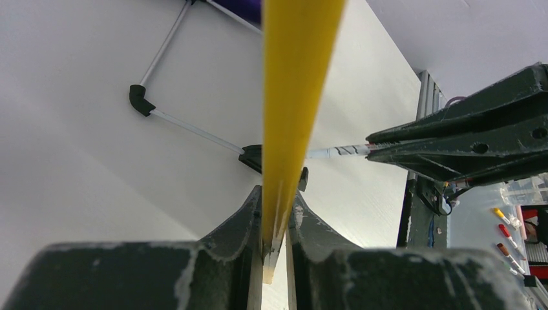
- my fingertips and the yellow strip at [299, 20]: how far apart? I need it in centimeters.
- roughly 11.8 cm
